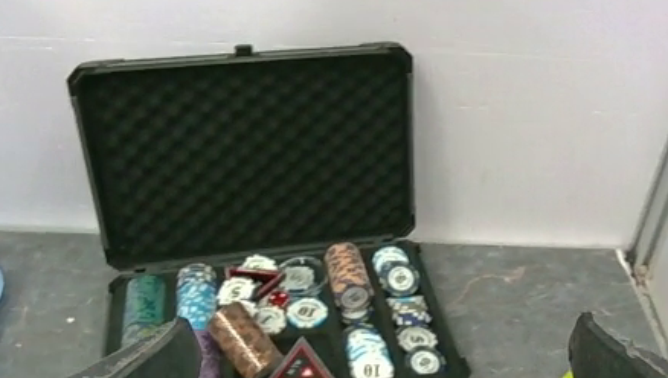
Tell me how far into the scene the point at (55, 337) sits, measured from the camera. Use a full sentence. In this image, the depth of the point at (55, 337) is roughly 0.70 m.
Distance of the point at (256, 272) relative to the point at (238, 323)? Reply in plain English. Straight-line distance, the point at (238, 323) to the point at (256, 272): 0.10 m.
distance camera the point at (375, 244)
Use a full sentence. Along the camera's viewing axis, the point at (375, 244) is 0.73 m out.
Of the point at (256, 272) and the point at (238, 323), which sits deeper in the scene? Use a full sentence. Of the point at (256, 272) and the point at (238, 323), the camera is farther from the point at (256, 272).
